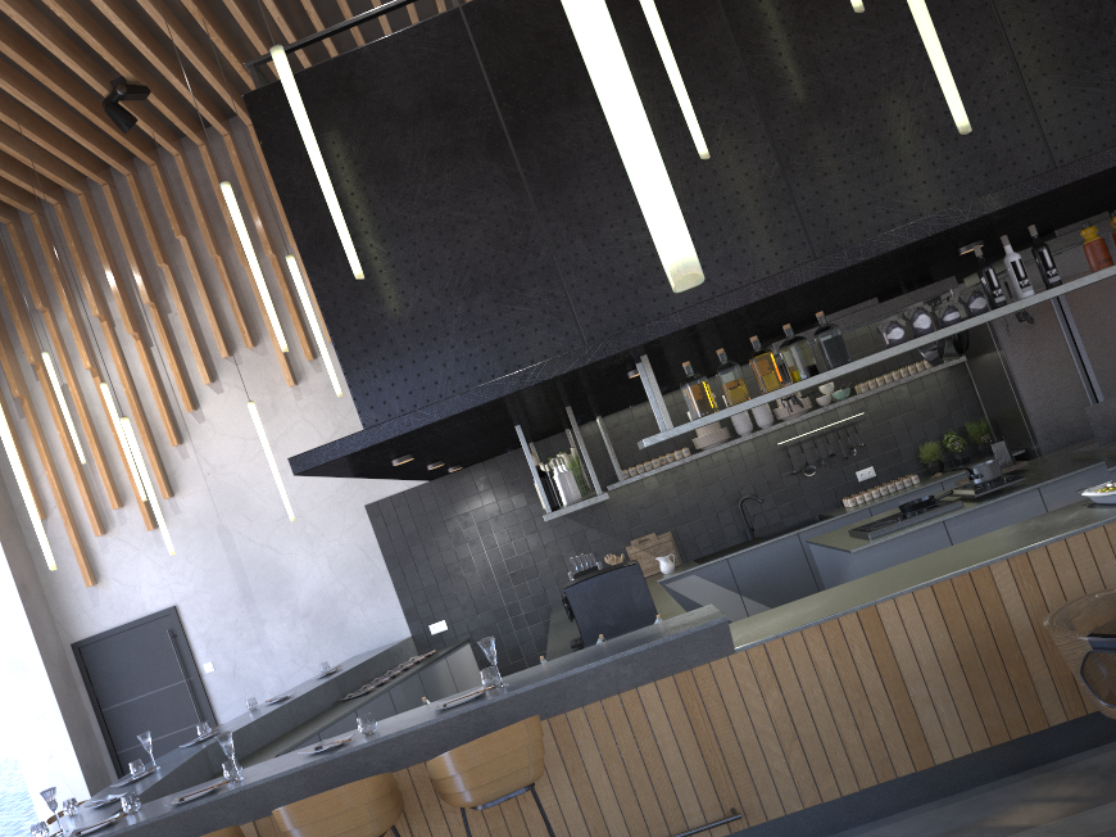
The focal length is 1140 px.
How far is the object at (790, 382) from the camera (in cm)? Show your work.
Endpoints: (785, 362), (795, 404)
True size ≈ 27.7 cm
Size in the image = √((795 − 785)² + (404 − 362)²) = 43 px
Distance from the camera = focal length × true size ÷ size in the image = 1140 × 27.7 ÷ 43 = 734.4 cm
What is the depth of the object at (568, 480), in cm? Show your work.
Endpoints: (560, 455), (573, 504)
True size ≈ 33.5 cm
Size in the image = √((573 − 560)² + (504 − 455)²) = 51 px
Distance from the camera = focal length × true size ÷ size in the image = 1140 × 33.5 ÷ 51 = 748.8 cm
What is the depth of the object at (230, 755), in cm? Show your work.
Endpoints: (220, 731), (241, 781)
True size ≈ 25.2 cm
Size in the image = √((241 − 220)² + (781 − 731)²) = 54 px
Distance from the camera = focal length × true size ÷ size in the image = 1140 × 25.2 ÷ 54 = 532.0 cm
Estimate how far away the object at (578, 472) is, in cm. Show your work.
Endpoints: (569, 450), (583, 493)
True size ≈ 35.5 cm
Size in the image = √((583 − 569)² + (493 − 450)²) = 45 px
Distance from the camera = focal length × true size ÷ size in the image = 1140 × 35.5 ÷ 45 = 899.3 cm
